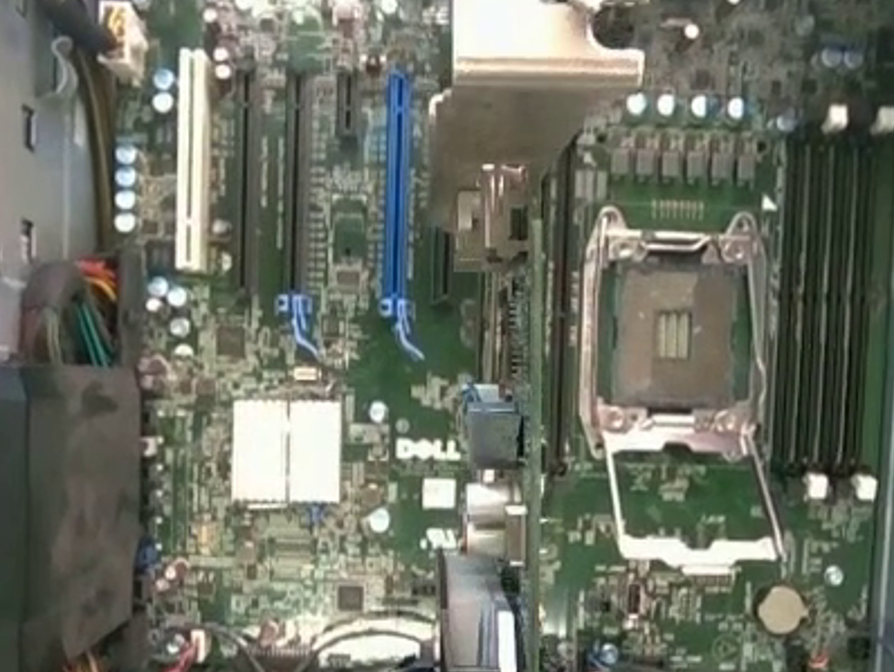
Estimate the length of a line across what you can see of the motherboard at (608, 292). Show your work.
Physical size: about 30.3 cm
Edges: (149, 275), (883, 303)
Size in the image = sqrt((883 - 149)^2 + (303 - 275)^2) = 735 px
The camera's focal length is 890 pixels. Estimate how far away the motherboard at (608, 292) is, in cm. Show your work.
Distance = focal length * physical size / size in the image = 890 * 30.3 / 735 = 36.7 cm
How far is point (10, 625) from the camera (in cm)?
24.9
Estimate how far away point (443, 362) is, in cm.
36.5
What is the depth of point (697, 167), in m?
0.36
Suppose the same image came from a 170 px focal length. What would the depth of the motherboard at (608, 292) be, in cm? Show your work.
Distance = focal length * physical size / size in the image = 170 * 30.3 / 735 = 7.0 cm
